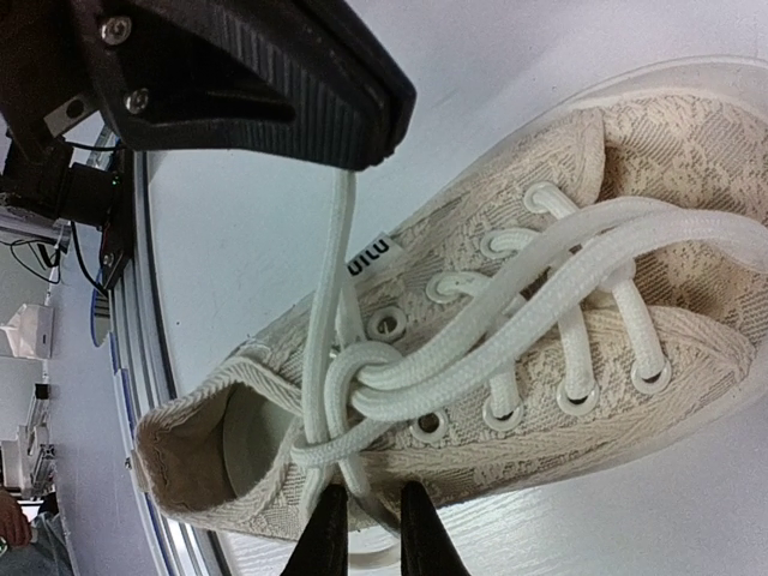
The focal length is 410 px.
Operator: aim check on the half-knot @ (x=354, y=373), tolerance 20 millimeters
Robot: nope
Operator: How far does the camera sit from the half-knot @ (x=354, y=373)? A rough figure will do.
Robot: 81 millimeters
